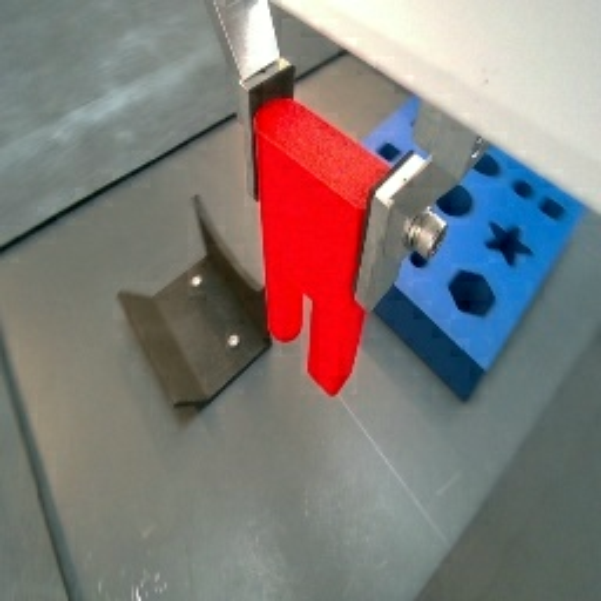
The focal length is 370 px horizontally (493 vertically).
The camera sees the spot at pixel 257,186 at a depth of 0.148 meters.
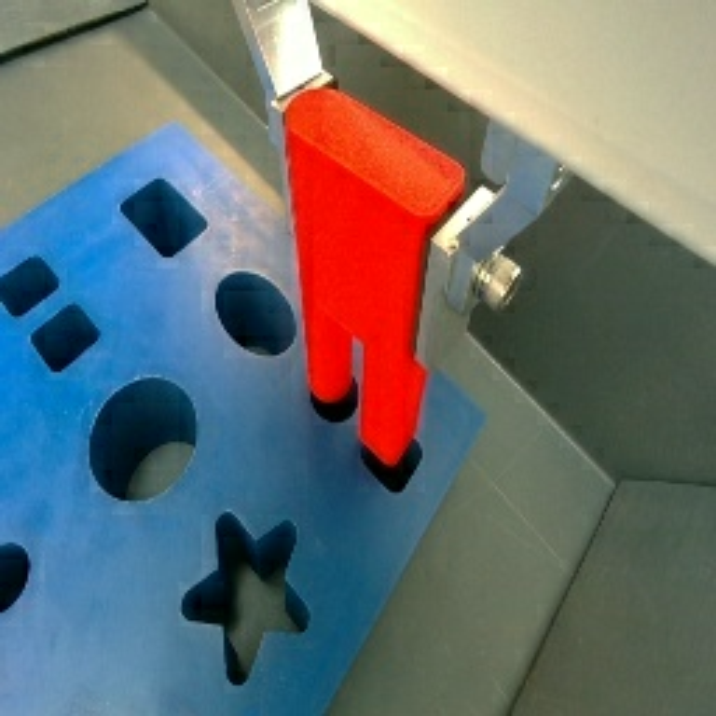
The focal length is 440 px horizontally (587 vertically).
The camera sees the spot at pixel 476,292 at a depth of 0.103 meters.
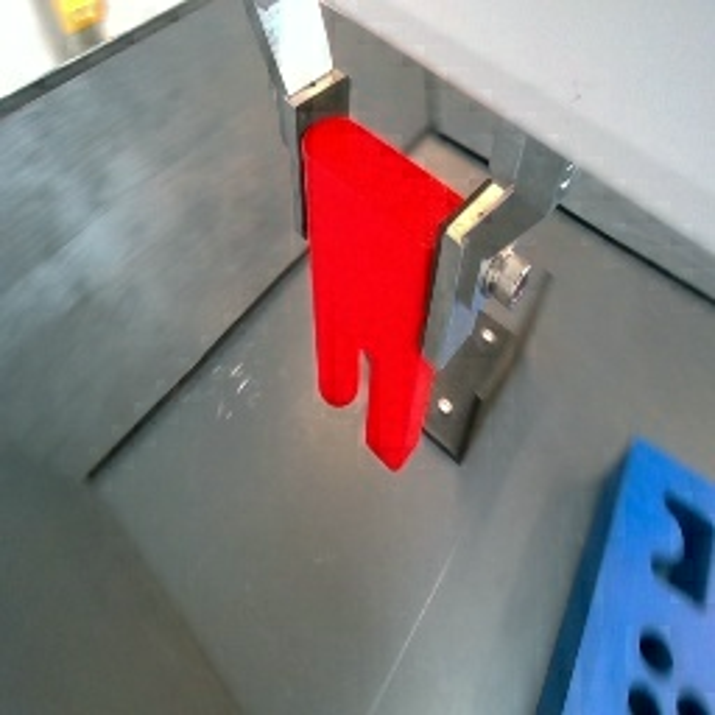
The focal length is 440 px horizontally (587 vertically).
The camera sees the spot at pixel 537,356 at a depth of 0.415 meters.
